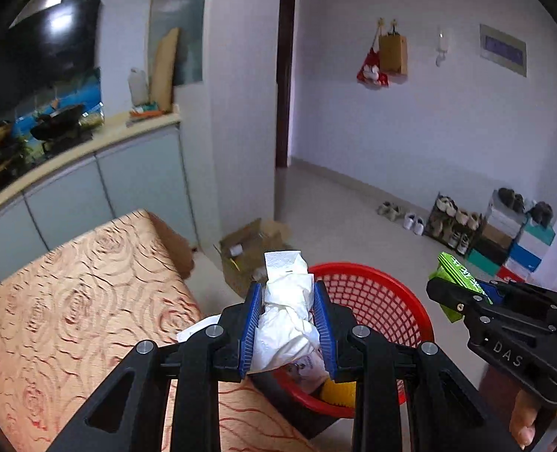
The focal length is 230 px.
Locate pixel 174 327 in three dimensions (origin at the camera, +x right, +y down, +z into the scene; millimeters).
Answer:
(-111, 107, 210)

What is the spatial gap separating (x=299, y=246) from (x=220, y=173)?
27.57 inches

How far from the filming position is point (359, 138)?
1746 mm

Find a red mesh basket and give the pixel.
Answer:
(378, 302)

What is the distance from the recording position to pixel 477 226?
3.654 ft

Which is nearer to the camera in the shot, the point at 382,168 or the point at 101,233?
the point at 101,233

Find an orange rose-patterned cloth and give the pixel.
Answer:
(80, 294)

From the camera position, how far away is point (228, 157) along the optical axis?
2.680ft

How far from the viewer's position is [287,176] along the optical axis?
2156mm

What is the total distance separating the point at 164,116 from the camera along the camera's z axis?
797 millimetres

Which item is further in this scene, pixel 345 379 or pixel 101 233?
pixel 101 233

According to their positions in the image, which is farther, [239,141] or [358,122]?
[358,122]

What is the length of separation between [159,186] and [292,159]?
168.9 centimetres

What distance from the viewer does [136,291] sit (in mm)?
242

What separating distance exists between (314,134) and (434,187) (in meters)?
1.191

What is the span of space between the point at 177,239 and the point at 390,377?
0.540 metres

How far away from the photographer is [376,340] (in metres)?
0.066

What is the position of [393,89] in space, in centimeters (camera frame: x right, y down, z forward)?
(84.7, -102.6, 133.3)

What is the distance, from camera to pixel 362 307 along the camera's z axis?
1.053ft

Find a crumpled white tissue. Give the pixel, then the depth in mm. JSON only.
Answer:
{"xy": [285, 317], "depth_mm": 101}
